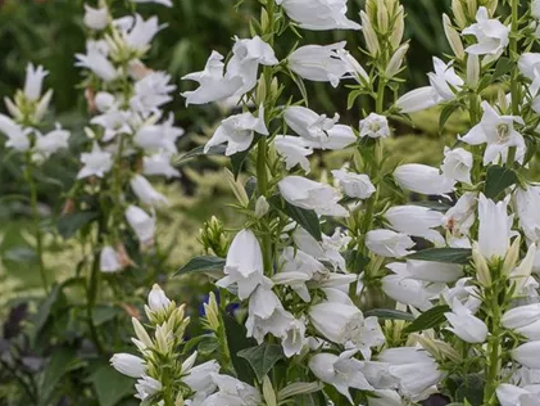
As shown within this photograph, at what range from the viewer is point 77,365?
114 inches

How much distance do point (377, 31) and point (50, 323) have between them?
1.46 m

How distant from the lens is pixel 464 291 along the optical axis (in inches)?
63.8

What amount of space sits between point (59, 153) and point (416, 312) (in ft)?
5.02

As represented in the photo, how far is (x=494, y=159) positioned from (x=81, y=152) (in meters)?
1.67

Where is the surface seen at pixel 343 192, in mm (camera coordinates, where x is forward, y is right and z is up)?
(1736, 90, 13)

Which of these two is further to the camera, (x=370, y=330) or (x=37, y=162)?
(x=37, y=162)

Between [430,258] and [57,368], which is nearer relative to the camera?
[430,258]

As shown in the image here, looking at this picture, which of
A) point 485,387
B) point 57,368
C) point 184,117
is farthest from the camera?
point 184,117

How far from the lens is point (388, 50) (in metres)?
1.76

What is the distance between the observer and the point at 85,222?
3.01 metres

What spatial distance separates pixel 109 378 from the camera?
279cm

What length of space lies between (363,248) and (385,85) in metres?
0.21

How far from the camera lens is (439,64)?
1.73m

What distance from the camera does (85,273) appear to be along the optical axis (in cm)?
333

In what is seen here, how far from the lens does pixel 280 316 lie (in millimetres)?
1665

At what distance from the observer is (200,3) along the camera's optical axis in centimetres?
727

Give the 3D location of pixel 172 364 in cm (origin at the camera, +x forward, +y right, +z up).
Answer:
(176, -12, -20)

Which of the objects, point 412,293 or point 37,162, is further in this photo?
point 37,162

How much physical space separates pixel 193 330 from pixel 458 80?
1471mm

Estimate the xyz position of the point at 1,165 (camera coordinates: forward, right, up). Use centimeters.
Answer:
(660, -125, 18)

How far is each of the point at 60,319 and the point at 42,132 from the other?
41 centimetres

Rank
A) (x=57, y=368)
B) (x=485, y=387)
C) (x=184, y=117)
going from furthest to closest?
(x=184, y=117)
(x=57, y=368)
(x=485, y=387)
